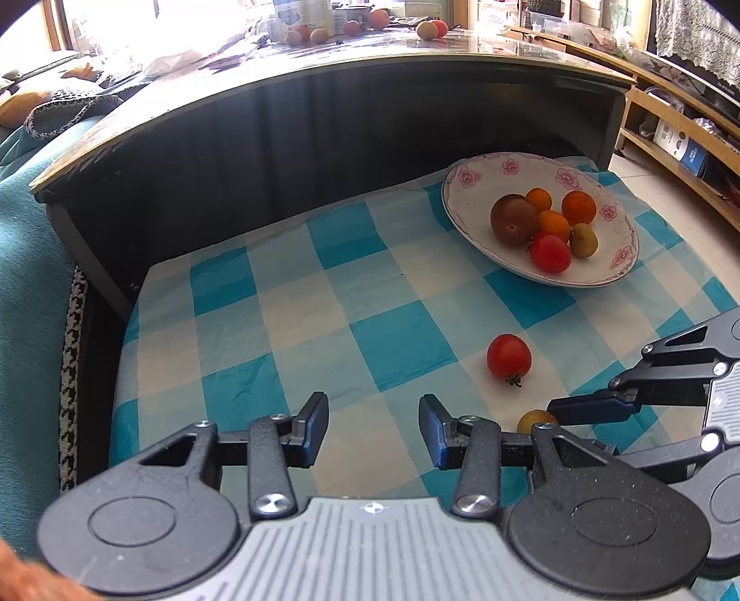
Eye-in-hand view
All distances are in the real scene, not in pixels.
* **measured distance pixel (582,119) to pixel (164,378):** 502 millimetres
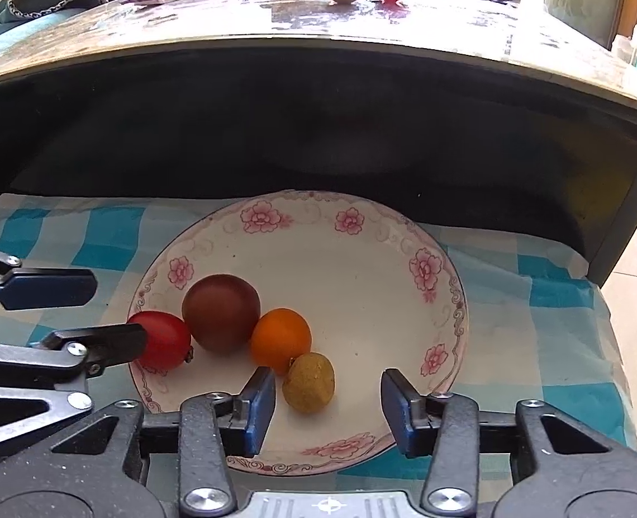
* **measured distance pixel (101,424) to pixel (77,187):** 312 millimetres
